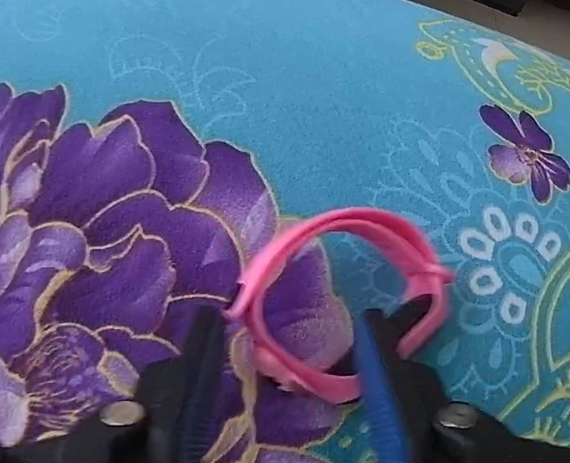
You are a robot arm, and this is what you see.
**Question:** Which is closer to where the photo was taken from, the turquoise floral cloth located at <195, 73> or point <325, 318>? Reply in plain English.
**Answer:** Depth-wise, of the turquoise floral cloth located at <195, 73> and point <325, 318>, the nearer is point <325, 318>.

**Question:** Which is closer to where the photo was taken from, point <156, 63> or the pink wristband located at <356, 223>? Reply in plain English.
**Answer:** Depth-wise, of point <156, 63> and the pink wristband located at <356, 223>, the nearer is the pink wristband located at <356, 223>.

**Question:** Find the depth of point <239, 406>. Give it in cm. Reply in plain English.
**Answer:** From the lens, point <239, 406> is about 13.2 cm away.

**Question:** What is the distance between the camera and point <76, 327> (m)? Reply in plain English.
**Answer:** In camera coordinates, point <76, 327> has a depth of 0.131 m.

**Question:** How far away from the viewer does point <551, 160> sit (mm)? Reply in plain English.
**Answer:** Looking through the camera, point <551, 160> is about 187 mm away.

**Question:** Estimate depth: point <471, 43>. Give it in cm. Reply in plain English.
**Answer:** Point <471, 43> appears at a camera distance of 21.5 cm.

